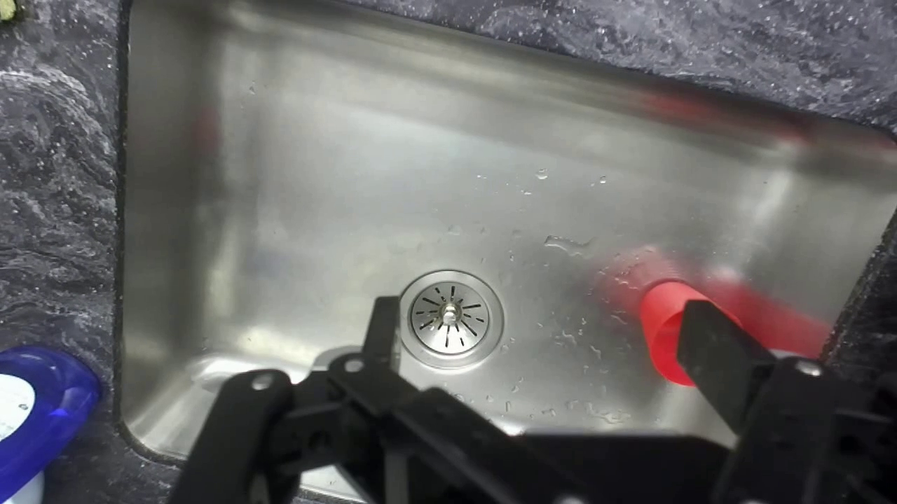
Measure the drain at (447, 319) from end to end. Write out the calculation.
True size ≈ 9.8 cm
Edges: (408, 320), (502, 318)
Size in the image = √((502 - 408)² + (320 - 318)²) = 94 px
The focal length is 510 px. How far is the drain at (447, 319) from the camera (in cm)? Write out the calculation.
Depth = focal length · true size / size in the image = 510 · 9.8 / 94 = 53.2 cm
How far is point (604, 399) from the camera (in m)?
0.546
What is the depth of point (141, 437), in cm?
46.5
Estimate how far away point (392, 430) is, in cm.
9.3
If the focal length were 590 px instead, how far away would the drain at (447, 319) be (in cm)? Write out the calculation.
Depth = focal length · true size / size in the image = 590 · 9.8 / 94 = 61.5 cm
